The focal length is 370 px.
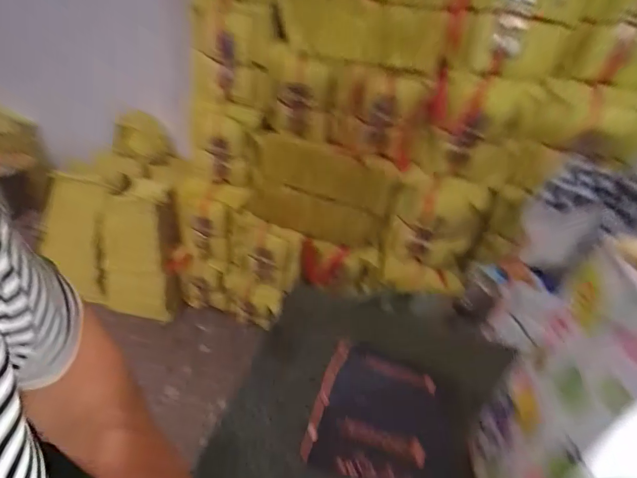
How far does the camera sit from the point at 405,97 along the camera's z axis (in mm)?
932

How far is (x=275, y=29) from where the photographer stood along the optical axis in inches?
38.89

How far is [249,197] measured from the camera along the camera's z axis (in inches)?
49.63

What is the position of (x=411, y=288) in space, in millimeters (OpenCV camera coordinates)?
(276, 145, 1090)

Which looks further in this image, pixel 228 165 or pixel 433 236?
pixel 228 165

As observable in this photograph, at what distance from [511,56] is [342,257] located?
0.669m

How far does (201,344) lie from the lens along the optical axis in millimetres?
1371

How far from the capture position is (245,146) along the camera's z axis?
3.837ft

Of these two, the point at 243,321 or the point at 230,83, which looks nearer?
the point at 230,83

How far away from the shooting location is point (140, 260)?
1.390 meters

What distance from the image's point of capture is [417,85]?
0.901 m

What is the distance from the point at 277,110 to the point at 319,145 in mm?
190

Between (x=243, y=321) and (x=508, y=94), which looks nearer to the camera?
(x=508, y=94)

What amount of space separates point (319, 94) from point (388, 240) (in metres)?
0.465

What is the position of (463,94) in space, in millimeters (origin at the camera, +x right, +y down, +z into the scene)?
(369, -366, 935)

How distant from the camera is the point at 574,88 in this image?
79.2 centimetres

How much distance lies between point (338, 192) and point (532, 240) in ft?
1.628

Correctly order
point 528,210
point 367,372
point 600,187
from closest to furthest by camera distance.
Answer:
1. point 367,372
2. point 600,187
3. point 528,210

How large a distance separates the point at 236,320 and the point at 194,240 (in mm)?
346

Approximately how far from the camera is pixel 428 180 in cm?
91.8

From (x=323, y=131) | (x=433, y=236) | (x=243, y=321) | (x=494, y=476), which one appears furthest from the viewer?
(x=243, y=321)

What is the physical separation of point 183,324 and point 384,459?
1.232 meters

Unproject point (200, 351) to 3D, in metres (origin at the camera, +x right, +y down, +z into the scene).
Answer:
(-0.437, 0.414, 1.363)
